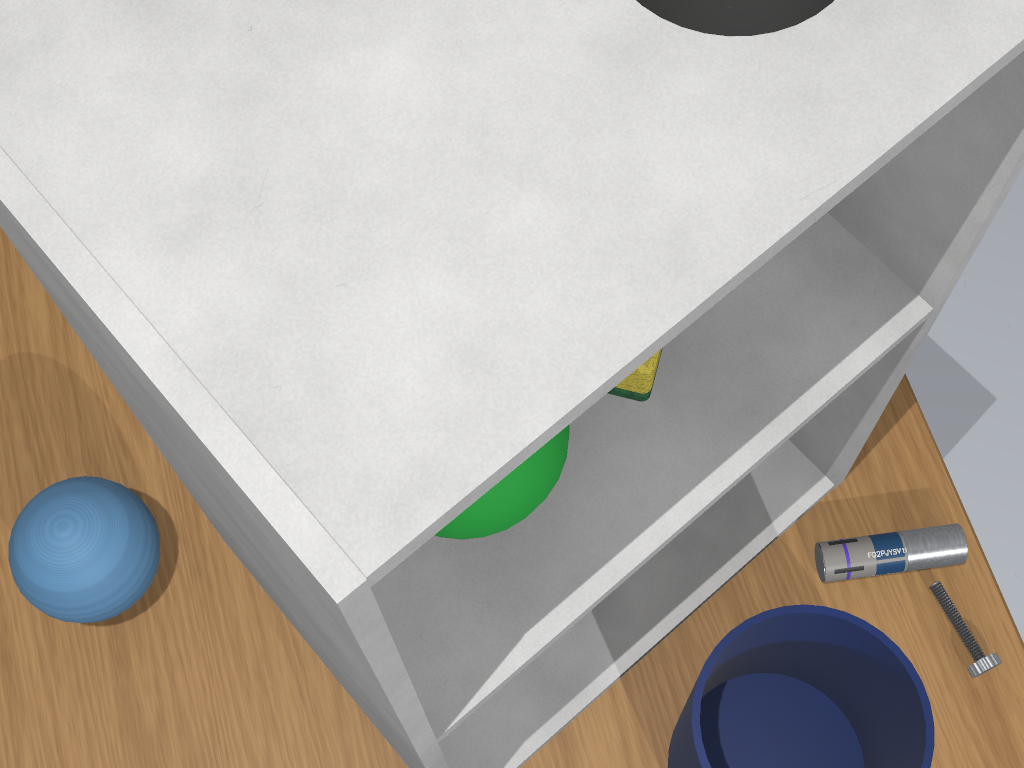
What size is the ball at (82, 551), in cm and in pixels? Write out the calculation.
Actual size ≈ 6.2 cm
Endpoints: (31, 603), (137, 497)
Size in pixels = √((137 − 31)² + (603 − 497)²) = 150 px
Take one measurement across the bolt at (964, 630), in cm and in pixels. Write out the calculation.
Actual size ≈ 4.3 cm
Endpoints: (937, 582), (987, 670)
Size in pixels = √((987 − 937)² + (670 − 582)²) = 101 px
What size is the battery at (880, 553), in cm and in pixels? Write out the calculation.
Actual size ≈ 6.8 cm
Endpoints: (816, 563), (966, 542)
Size in pixels = √((966 − 816)² + (563 − 542)²) = 151 px
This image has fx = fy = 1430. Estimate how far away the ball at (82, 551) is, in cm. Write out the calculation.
Distance from the camera = focal length × actual size / size in pixels = 1430 × 6.2 / 150 = 59.1 cm
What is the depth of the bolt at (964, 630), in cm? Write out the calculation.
Distance from the camera = focal length × actual size / size in pixels = 1430 × 4.3 / 101 = 60.9 cm
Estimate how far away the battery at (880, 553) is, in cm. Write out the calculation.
Distance from the camera = focal length × actual size / size in pixels = 1430 × 6.8 / 151 = 64.4 cm
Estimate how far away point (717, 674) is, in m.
0.59
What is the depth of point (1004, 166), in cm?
41.2
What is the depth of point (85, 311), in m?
0.32
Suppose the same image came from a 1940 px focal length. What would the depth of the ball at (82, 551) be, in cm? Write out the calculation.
Distance from the camera = focal length × actual size / size in pixels = 1940 × 6.2 / 150 = 80.2 cm
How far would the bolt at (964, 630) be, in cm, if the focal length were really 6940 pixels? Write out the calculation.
Distance from the camera = focal length × actual size / size in pixels = 6940 × 4.3 / 101 = 295.5 cm
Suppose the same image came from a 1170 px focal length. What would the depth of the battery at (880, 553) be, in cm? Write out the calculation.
Distance from the camera = focal length × actual size / size in pixels = 1170 × 6.8 / 151 = 52.7 cm
